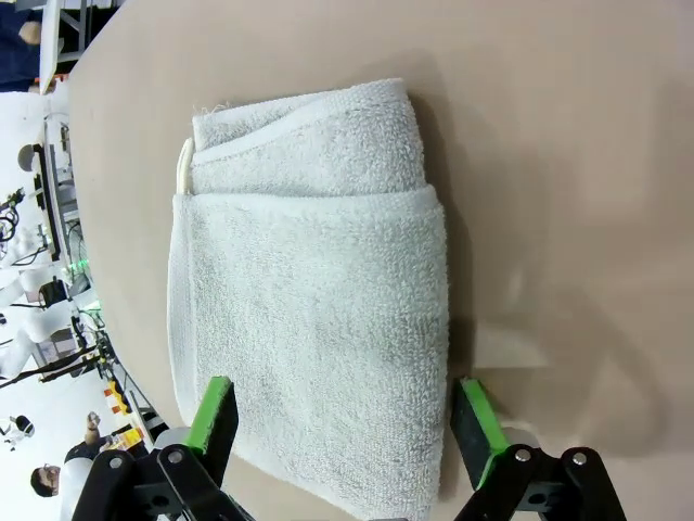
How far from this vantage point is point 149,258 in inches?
14.27

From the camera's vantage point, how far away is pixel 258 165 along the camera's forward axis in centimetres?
16.2

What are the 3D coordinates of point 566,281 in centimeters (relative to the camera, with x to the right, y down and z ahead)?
(6.6, 0.4, 10.6)

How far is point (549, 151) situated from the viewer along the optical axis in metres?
0.098

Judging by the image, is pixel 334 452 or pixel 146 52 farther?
pixel 146 52

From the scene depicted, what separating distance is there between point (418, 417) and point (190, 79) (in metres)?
0.232

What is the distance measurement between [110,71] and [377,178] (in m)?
0.401

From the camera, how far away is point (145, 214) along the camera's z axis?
337 millimetres

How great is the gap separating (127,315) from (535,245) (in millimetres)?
580

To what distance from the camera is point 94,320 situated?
154.2 cm

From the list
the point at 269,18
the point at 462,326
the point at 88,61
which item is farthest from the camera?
the point at 88,61

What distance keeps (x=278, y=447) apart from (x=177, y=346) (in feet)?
0.328

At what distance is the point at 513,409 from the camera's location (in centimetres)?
13.0

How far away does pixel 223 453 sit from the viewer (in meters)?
0.107

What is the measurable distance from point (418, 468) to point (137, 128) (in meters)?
0.345

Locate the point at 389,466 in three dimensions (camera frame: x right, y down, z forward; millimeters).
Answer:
(16, 76, 138)

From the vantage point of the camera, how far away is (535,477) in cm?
8.1

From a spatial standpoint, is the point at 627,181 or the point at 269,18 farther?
the point at 269,18

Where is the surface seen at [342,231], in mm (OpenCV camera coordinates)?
(-2, -12, 123)

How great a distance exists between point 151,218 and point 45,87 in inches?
42.35

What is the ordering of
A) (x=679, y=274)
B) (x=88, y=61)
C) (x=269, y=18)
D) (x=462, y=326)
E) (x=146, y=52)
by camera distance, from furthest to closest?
(x=88, y=61)
(x=146, y=52)
(x=269, y=18)
(x=462, y=326)
(x=679, y=274)

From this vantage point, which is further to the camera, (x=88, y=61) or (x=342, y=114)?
(x=88, y=61)

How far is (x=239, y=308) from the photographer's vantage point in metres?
0.198
